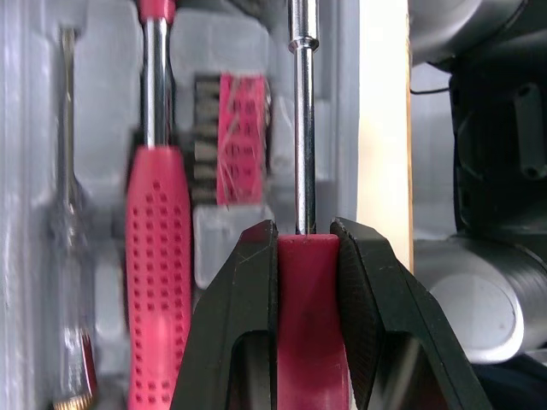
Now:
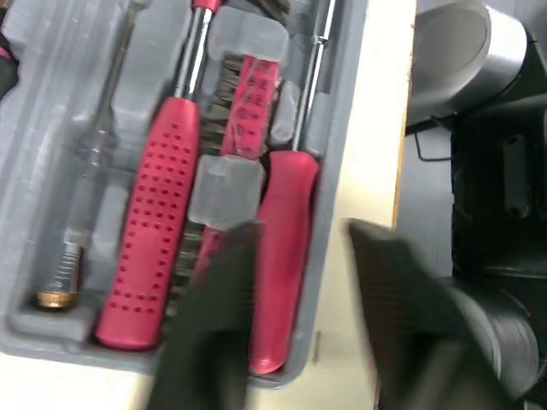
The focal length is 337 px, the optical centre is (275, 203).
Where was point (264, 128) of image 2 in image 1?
[261, 162]
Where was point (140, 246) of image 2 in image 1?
[151, 331]
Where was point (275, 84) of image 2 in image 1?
[264, 106]
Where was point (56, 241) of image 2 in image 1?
[56, 346]
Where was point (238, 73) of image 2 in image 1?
[216, 99]
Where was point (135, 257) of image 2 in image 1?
[148, 344]
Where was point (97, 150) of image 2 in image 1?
[72, 232]
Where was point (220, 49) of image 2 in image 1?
[187, 71]
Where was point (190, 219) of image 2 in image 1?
[198, 285]
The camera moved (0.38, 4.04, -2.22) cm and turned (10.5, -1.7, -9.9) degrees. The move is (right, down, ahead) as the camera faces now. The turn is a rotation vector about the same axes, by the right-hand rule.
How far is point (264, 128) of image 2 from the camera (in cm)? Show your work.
Same point in image 1: (261, 162)
Lens distortion: small
Without the rotation = (261, 162) rotated by (-10.5, 1.7, 9.9) degrees = (273, 223)
Shift in y = 223 - 128 = 95 px
Pixels from centre = 223 - 203 = 20 px
Depth = (focal length × move down - pixels from centre × move ahead) / shift = (337 × 4.04 - 20 × (-2.22)) / 95 = (1361.48 - (-44.4)) / 95 = 1405.88 / 95 = 14.8 cm
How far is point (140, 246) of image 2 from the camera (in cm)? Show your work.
Same point in image 1: (151, 331)
Lens distortion: small
Without the rotation = (151, 331) rotated by (-10.5, 1.7, 9.9) degrees = (125, 380)
Shift in y = 380 - 246 = 134 px
Pixels from centre = 380 - 203 = 177 px
Depth = (focal length × move down - pixels from centre × move ahead) / shift = (337 × 4.04 - 177 × (-2.22)) / 134 = (1361.48 - (-392.94)) / 134 = 1754.42 / 134 = 13.1 cm
